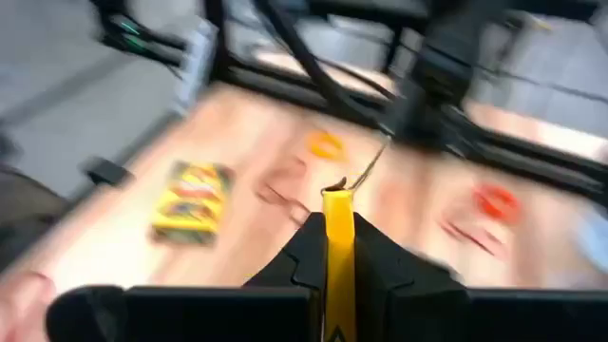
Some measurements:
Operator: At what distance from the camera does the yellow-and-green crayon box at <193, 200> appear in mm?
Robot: The depth is 372 millimetres.
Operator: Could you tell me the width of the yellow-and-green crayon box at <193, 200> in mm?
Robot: About 79 millimetres across.
